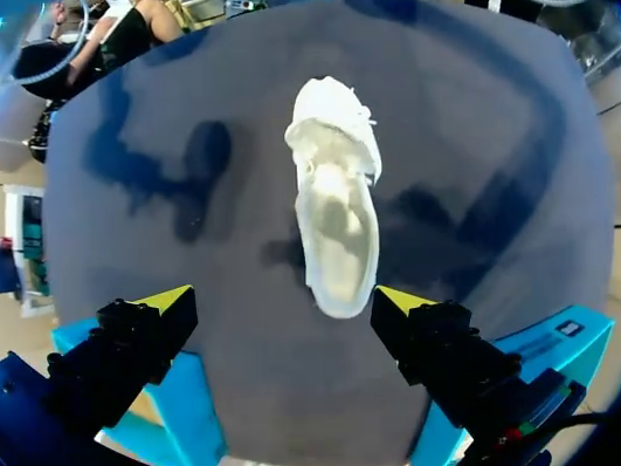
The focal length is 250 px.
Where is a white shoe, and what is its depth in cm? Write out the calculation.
Position in the image: (330, 138)
Opposite edges: (297, 203), (368, 193)
Apparent size = sqrt((368 - 297)**2 + (203 - 193)**2) = 72 px
Actual size ~ 6.8 cm
Distance from the camera = focal length * actual size / apparent size = 250 * 6.8 / 72 = 23.6 cm
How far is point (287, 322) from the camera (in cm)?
32.8
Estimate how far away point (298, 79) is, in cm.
35.4
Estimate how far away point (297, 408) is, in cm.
30.9
